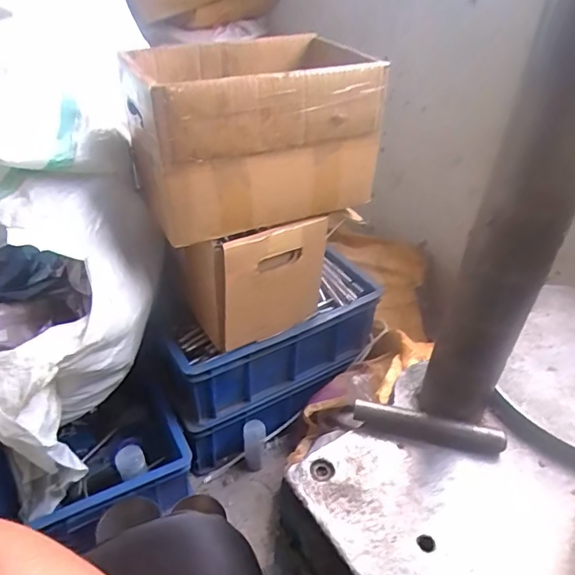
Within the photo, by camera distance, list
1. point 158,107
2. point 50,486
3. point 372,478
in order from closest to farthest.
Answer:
point 372,478, point 158,107, point 50,486

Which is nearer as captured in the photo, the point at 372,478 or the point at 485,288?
the point at 485,288

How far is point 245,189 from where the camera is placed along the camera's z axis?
23.49 inches

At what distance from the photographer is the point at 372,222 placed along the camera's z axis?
4.297 ft

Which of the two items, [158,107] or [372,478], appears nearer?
[372,478]

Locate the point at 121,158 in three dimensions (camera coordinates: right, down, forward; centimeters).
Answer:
(-22.7, -17.5, 65.7)

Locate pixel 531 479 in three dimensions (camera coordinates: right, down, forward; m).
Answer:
(0.220, 0.173, 0.434)

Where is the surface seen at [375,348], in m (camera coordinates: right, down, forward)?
(0.171, 0.118, 0.929)

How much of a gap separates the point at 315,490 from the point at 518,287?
23.9 centimetres

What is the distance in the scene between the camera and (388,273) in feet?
3.435

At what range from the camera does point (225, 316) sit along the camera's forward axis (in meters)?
0.680

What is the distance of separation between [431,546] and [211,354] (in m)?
0.457

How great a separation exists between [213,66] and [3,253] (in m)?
0.383

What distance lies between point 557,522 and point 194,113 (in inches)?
20.58

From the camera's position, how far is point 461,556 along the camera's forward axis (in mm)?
382

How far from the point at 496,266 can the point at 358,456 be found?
0.691ft

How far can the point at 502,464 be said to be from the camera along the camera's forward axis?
443 mm

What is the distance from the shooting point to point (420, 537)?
391 mm

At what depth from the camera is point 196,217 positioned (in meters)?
0.594

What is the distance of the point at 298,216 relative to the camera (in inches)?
26.51

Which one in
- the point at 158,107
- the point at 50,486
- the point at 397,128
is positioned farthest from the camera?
the point at 397,128

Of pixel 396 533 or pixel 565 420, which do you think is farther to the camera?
pixel 565 420

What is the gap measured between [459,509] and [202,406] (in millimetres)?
468
